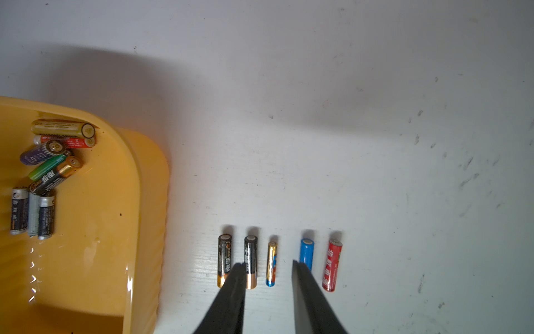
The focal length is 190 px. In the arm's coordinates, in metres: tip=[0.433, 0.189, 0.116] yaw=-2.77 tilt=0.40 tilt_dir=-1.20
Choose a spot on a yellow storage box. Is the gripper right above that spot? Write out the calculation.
Yellow storage box: at (95, 231)
Where the gripper would land: (267, 211)
Gap right in the image ≈ -0.180 m
Gap up in the image ≈ -0.020 m
Image right, in the arm's axes = (cos(yaw), sin(yaw)) = (cos(-2.77), sin(-2.77)) = (-0.932, -0.363)
Image up, in the arm's axes = (-sin(yaw), cos(yaw)) = (0.363, -0.932)
Move = gap right · image right + gap up · image up = -0.180 · (-0.932, -0.363) + (-0.020) · (0.363, -0.932) = (0.161, 0.084) m
New position = tip + move = (0.433, 0.189) + (0.161, 0.084) = (0.594, 0.273) m
Length of the move = √(0.161² + 0.084²) = 0.182 m
Lined up (within 0.02 m)? 0.182 ≥ 0.02, so no
